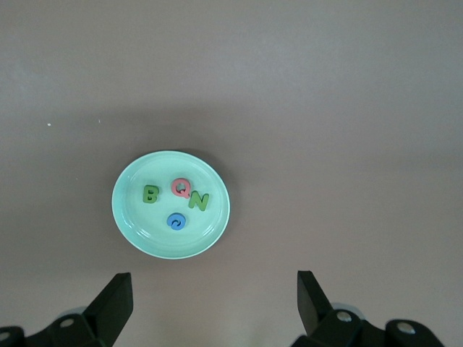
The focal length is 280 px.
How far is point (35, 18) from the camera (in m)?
0.41
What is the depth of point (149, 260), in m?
0.53
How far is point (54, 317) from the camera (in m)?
0.56
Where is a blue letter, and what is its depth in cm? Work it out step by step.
Location: (176, 222)
Edges: (167, 221), (185, 221)
Size in the image = 185 - 167 = 18 px
True size ≈ 3.2 cm
Distance from the camera = focal length · true size / size in the image = 280 · 3.2 / 18 = 49.8 cm
